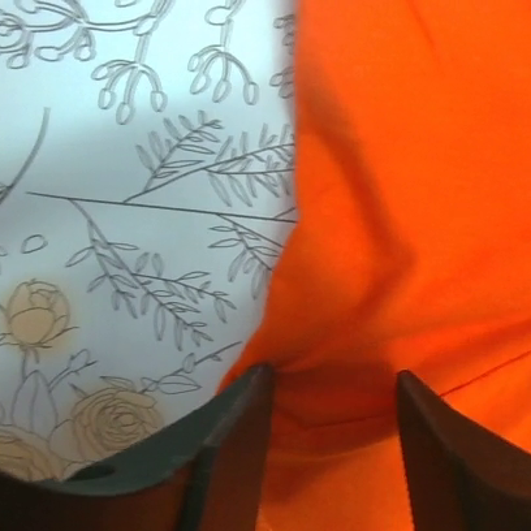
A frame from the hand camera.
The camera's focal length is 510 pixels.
To be in line with the orange cloth located at (529, 231), the fingertips should slide 6 cm to the right.
The fingertips would come level with the orange cloth located at (529, 231) after a forward move of 3 cm.
